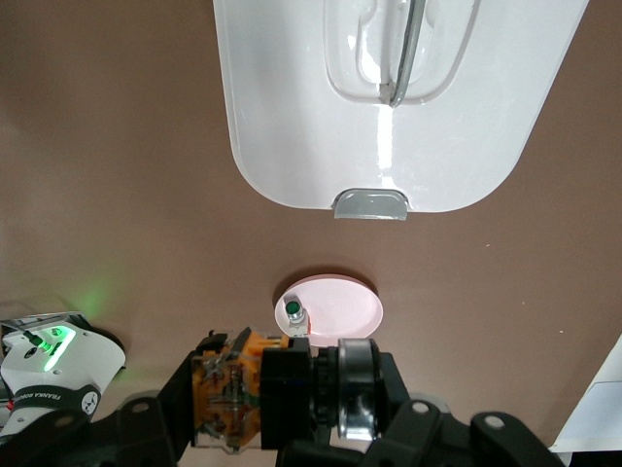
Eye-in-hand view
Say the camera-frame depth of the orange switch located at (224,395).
Around 13.1 cm.
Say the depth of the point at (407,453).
Around 8.5 cm.
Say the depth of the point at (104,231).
Around 54.8 cm.
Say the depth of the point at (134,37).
Around 38.3 cm.
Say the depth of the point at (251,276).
Around 60.7 cm.
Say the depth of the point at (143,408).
Around 11.1 cm.
